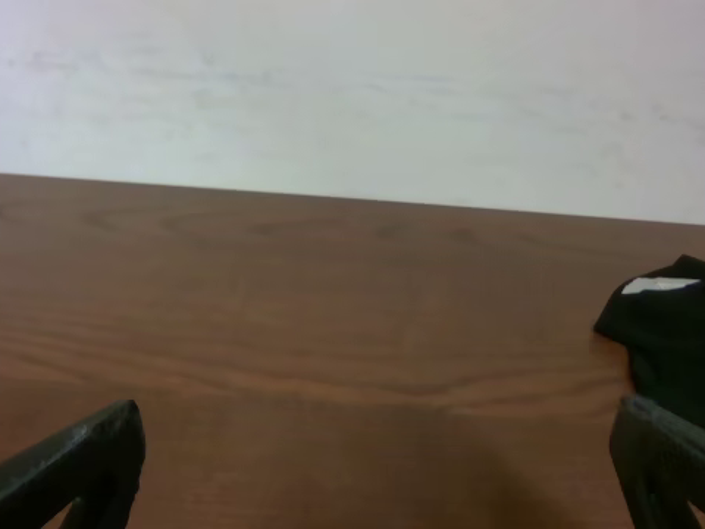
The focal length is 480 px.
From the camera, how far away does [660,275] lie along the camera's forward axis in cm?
46.1

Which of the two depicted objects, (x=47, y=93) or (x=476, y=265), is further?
(x=47, y=93)

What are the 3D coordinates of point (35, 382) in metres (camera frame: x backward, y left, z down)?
(-0.339, 0.220, 0.082)

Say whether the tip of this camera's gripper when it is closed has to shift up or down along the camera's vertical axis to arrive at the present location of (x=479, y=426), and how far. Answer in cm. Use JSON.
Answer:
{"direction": "down", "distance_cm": 7.2}

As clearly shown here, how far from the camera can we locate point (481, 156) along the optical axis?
22.83 inches

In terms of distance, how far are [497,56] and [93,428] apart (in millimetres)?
551

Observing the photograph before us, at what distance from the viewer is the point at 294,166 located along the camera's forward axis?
61.4 centimetres

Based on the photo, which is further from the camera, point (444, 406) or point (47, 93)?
point (47, 93)

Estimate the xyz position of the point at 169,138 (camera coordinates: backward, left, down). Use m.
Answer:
(-0.615, 0.232, -0.160)

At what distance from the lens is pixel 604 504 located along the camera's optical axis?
0.262 metres

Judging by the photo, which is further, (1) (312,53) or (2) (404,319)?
(1) (312,53)

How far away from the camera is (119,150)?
62.9 cm

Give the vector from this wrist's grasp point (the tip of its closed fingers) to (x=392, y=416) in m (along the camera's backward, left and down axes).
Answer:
(-0.221, -0.023, 0.067)

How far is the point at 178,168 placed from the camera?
2.077ft

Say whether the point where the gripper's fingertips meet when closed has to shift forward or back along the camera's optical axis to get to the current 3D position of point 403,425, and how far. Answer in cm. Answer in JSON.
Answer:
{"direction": "forward", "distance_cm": 21.5}

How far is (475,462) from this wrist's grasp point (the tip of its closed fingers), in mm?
221

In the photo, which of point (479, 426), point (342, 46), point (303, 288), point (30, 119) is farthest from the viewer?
point (30, 119)

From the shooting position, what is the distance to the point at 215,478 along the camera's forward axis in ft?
0.904

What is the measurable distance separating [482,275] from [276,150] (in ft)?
0.997

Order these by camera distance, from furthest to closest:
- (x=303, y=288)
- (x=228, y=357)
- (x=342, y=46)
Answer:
(x=342, y=46)
(x=303, y=288)
(x=228, y=357)

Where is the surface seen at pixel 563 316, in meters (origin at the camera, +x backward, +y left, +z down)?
(-0.417, -0.188, 0.047)

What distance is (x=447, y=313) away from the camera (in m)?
0.418

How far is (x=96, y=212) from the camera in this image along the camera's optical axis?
1.905 feet

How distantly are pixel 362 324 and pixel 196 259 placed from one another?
195mm

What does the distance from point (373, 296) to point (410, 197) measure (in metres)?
0.220

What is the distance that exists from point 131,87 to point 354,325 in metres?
0.422

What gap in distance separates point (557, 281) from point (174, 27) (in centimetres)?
50.4
